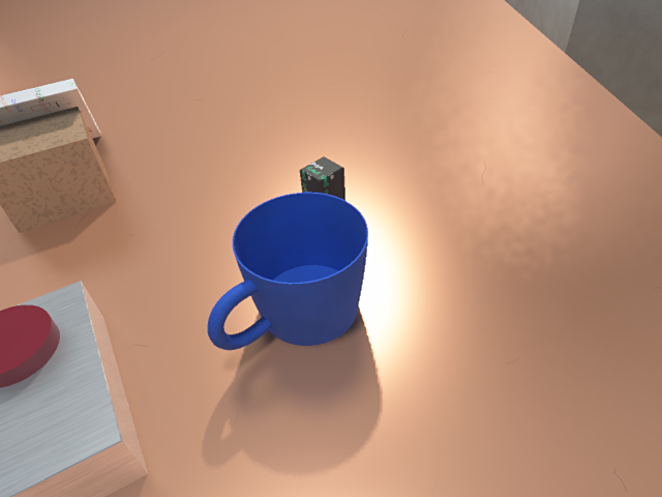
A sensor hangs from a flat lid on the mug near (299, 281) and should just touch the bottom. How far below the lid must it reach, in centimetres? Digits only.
6.5
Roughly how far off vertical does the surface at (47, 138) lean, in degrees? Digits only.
90
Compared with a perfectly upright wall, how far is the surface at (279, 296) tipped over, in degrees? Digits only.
4
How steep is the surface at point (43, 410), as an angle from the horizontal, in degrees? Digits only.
0
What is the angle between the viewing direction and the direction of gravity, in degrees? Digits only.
47
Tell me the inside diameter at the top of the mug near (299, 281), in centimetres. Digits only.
8.4
